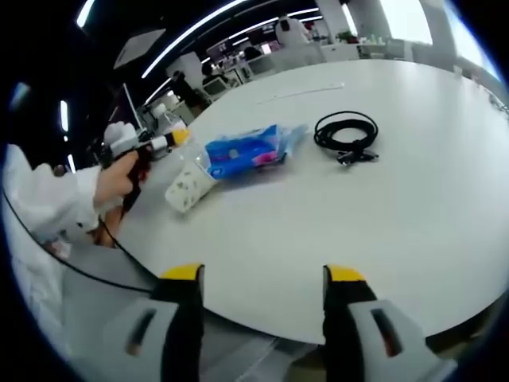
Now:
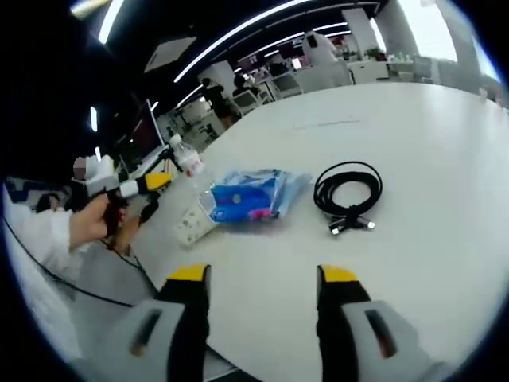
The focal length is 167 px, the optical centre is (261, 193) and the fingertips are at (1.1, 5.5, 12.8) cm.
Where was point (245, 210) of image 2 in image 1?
[246, 160]
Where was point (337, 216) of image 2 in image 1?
[342, 151]
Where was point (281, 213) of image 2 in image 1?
[288, 154]
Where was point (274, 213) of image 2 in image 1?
[280, 156]
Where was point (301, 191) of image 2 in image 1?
[299, 141]
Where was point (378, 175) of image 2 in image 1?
[371, 120]
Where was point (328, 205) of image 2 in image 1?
[331, 145]
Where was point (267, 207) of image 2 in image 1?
[272, 151]
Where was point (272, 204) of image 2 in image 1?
[277, 147]
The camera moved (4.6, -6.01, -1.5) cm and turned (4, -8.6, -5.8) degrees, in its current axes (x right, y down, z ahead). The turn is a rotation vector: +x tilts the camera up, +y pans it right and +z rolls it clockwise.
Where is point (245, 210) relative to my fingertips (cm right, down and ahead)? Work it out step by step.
Same point in image 1: (246, 160)
Lens distortion: small
Corrected for the turn = (246, 160) rotated by (-4, 8.6, 5.8) degrees = (274, 172)
Parallax in y = 172 - 210 = -38 px
Pixels from centre = 172 - 193 = -21 px
Depth = (focal length * move down - pixels from centre * move ahead) / parallax = (167 * (-6.01) - (-21) * (-1.5)) / (-38) = (-1003.67 - 31.5) / (-38) = -1035.17 / (-38) = 27.2 cm
Right of the camera = (x - centre x) * depth / focal length = (245 - 261) * 27.2 / 167 = -2.6 cm
Down from the camera = (y - centre y) * depth / focal length = (210 - 193) * 27.2 / 167 = 2.8 cm
Offset = (right, down, depth) - fingertips = (-2.6, 2.8, 27.2) - (1.1, 5.5, 12.8) = (-3.7, -2.7, 14.4) cm
Between the fingers? no
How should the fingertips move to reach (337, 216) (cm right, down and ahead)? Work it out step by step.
Same point in image 1: (342, 151)
Lens distortion: too large to triangulate
Depth ~ 20.2 cm
Right of the camera ~ 10.1 cm
Down from the camera ~ 3.0 cm
Offset = (right, down, depth) - fingertips = (10.1, 3.0, 20.2) - (1.1, 5.5, 12.8) = (9.0, -2.5, 7.4) cm
Between the fingers? no
